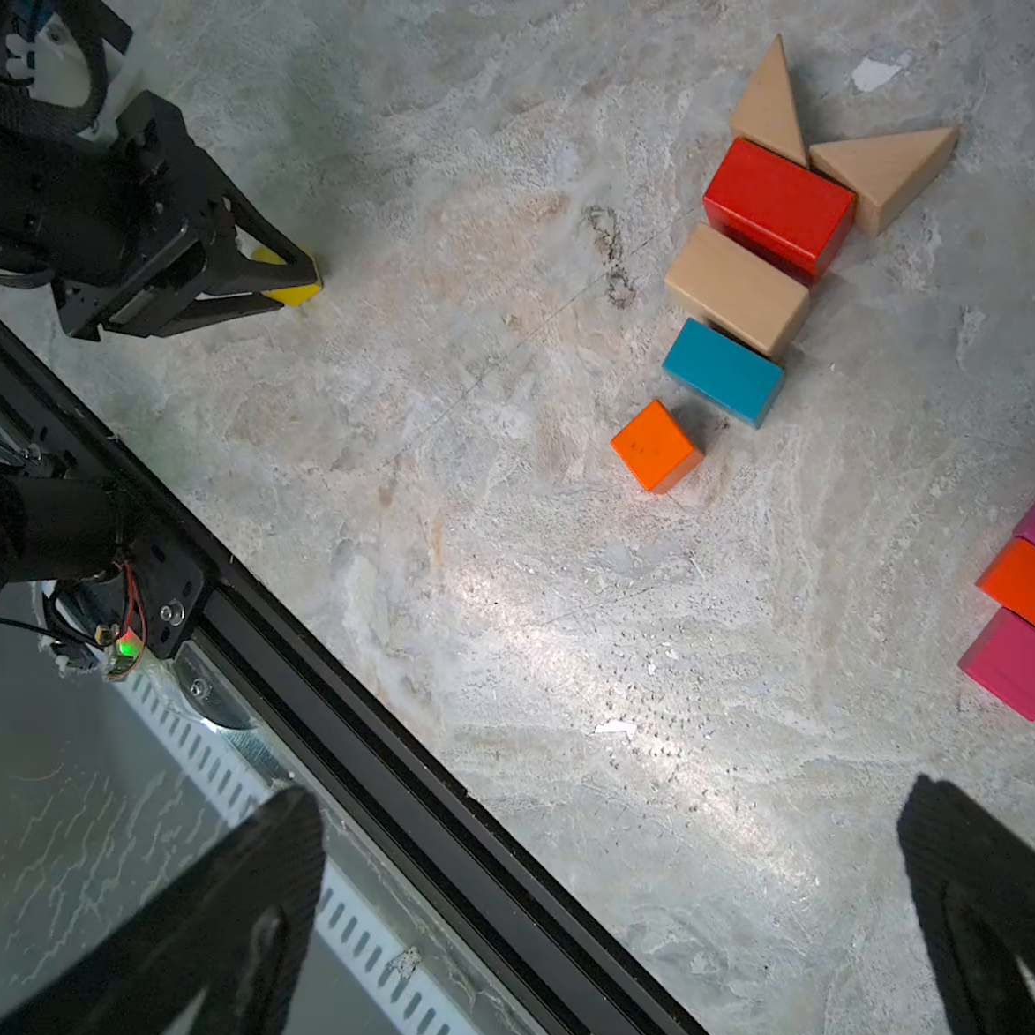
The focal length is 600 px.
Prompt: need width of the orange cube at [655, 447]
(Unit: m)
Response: 0.030 metres

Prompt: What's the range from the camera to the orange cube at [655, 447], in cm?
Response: 28.5 centimetres

